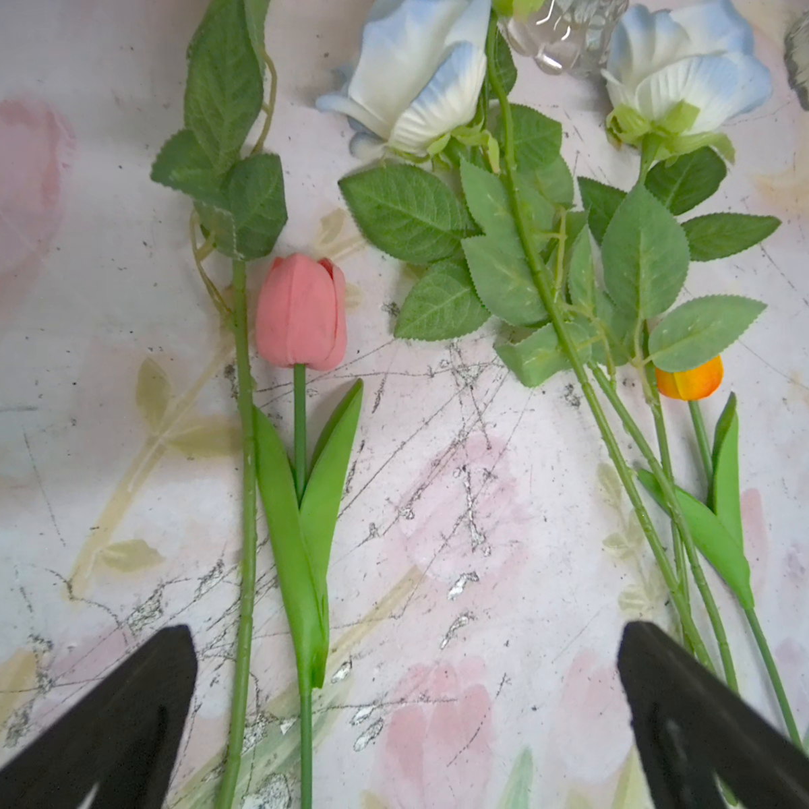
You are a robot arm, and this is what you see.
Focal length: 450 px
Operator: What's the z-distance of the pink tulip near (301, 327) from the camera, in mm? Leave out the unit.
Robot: 171
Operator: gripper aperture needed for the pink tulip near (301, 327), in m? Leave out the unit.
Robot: 0.033
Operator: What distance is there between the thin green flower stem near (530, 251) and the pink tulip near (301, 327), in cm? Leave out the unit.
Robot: 11.6
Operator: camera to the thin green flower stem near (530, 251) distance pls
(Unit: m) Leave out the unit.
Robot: 0.216
